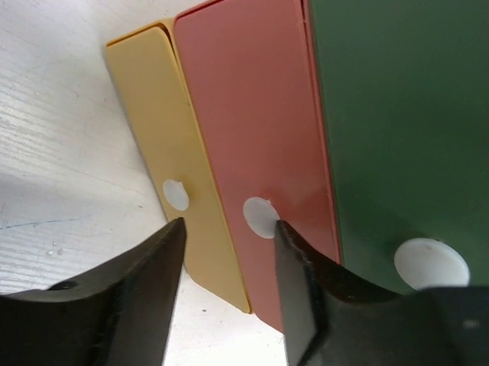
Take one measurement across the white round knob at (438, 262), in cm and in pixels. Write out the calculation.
True size ~ 2.2 cm
Edge pixels: (395, 266), (464, 260)
Apparent size = sqrt((464 - 395)**2 + (266 - 260)**2) = 69 px
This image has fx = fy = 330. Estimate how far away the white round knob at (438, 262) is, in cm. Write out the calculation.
Depth = focal length * true size / apparent size = 330 * 2.2 / 69 = 10.5 cm
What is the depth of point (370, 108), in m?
0.099
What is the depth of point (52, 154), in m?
0.189
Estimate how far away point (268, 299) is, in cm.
20.3
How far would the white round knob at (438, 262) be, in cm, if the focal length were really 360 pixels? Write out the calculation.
Depth = focal length * true size / apparent size = 360 * 2.2 / 69 = 11.5 cm
